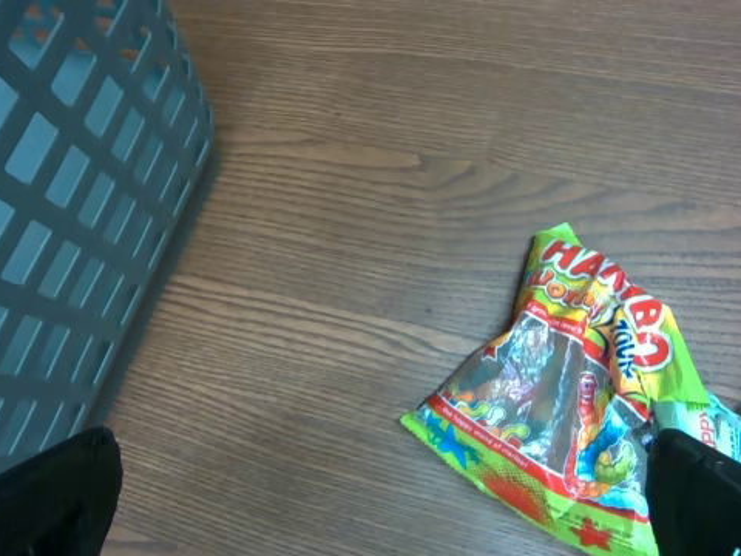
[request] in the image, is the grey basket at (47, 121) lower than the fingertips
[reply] No
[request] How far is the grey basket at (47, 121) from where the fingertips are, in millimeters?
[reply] 191 mm
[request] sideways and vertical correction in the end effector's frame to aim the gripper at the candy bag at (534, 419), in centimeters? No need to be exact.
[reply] Right by 8 cm and down by 11 cm
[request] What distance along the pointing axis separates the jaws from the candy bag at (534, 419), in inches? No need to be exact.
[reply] 5 in
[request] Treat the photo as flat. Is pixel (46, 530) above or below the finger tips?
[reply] Below
